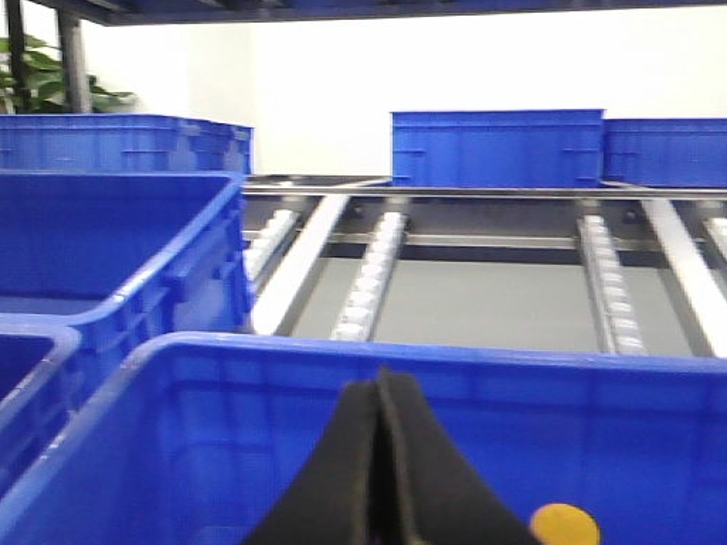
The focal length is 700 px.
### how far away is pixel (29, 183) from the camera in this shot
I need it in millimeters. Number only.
816

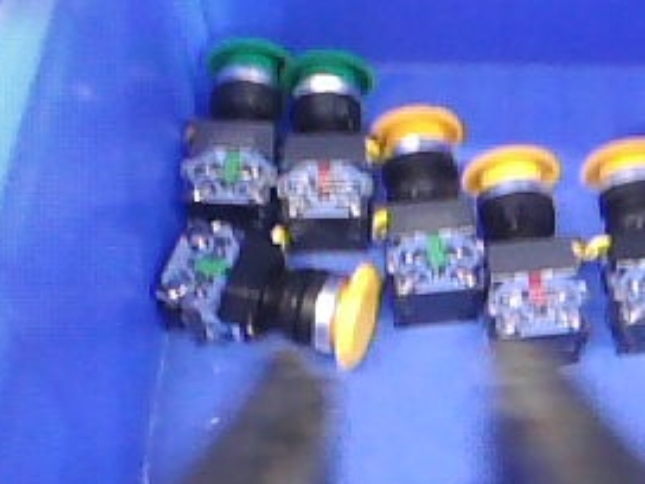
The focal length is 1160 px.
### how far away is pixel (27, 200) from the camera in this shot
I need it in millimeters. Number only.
307

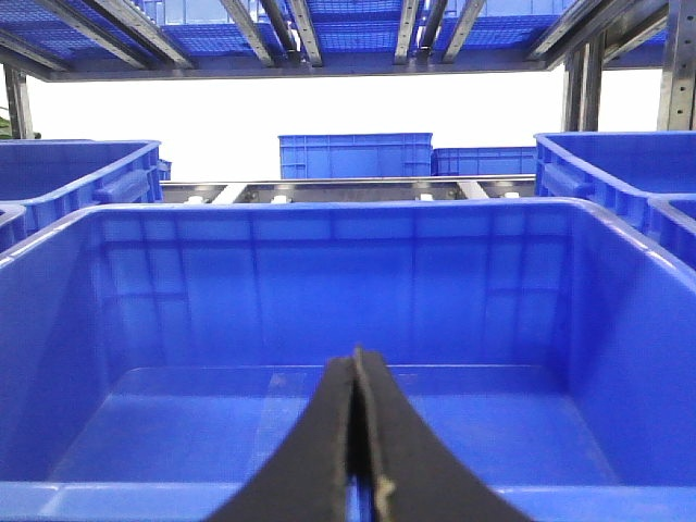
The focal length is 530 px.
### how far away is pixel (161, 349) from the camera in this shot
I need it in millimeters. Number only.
502

